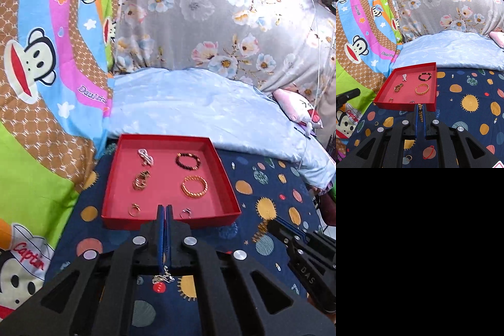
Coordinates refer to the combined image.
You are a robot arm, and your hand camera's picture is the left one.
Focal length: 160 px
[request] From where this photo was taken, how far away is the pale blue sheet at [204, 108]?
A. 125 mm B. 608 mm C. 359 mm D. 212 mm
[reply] B.
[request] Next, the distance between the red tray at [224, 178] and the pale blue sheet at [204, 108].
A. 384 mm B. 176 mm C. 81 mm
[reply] A.
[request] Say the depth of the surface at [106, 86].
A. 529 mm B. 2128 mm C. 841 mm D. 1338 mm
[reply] A.
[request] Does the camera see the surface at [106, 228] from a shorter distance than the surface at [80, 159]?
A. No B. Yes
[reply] B.
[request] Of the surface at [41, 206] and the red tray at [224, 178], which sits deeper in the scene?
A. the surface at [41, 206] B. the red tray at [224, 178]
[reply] B.
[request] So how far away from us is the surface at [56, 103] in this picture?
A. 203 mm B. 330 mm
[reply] B.
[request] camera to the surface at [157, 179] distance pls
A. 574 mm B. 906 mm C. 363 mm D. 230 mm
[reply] C.
